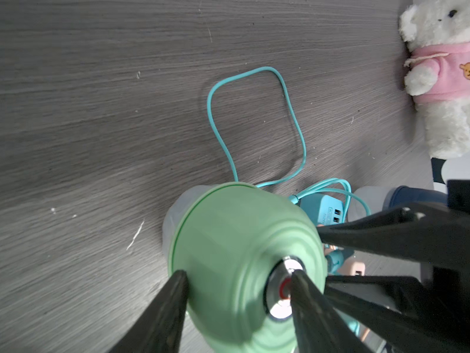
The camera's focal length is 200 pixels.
| fingertip-to-mint green grinder @ 239,237 distance (m) | 0.025 |
